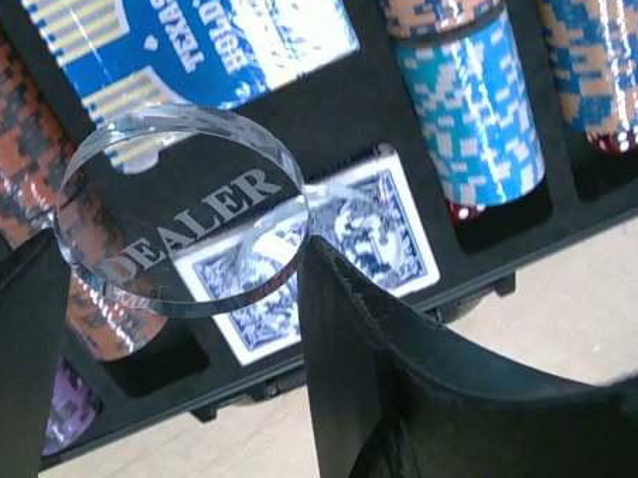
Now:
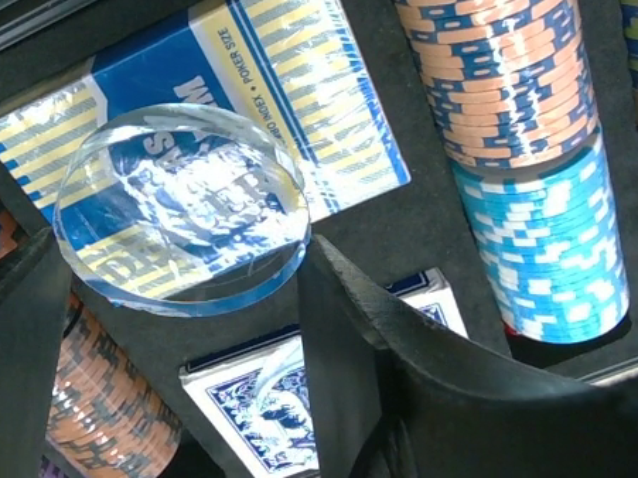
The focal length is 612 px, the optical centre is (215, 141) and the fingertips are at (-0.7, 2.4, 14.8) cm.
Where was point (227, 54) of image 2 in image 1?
out of view
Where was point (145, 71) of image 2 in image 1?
out of view
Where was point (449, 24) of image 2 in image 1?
out of view
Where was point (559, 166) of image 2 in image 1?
[473, 29]
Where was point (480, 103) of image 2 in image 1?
out of view
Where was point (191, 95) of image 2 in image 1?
out of view
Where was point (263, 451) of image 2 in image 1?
[243, 325]
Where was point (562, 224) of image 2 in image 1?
[481, 83]
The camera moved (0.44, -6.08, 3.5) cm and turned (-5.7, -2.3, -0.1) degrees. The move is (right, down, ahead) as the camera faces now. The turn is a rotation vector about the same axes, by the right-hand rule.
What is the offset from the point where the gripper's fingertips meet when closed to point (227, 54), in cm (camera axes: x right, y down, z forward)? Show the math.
In image 1: out of view, so can't triangulate
Depth by eye ≈ 14.0 cm
Right of the camera = (x - centre x) × depth / focal length = (227 - 215) × 14.0 / 612 = 0.3 cm
Down from the camera = (y - centre y) × depth / focal length = (54 - 141) × 14.0 / 612 = -2.0 cm
Offset = (right, down, depth) - fingertips = (0.3, -2.0, 14.0) - (-0.7, 2.4, 14.8) = (1.0, -4.4, -0.8) cm
Between the fingers? no
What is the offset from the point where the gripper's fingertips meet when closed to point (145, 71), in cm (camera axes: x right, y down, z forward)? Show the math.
In image 1: out of view, so can't triangulate
Depth by eye ≈ 14.1 cm
Right of the camera = (x - centre x) × depth / focal length = (145 - 215) × 14.1 / 612 = -1.6 cm
Down from the camera = (y - centre y) × depth / focal length = (71 - 141) × 14.1 / 612 = -1.6 cm
Offset = (right, down, depth) - fingertips = (-1.6, -1.6, 14.1) - (-0.7, 2.4, 14.8) = (-0.9, -4.0, -0.7) cm
Between the fingers? no
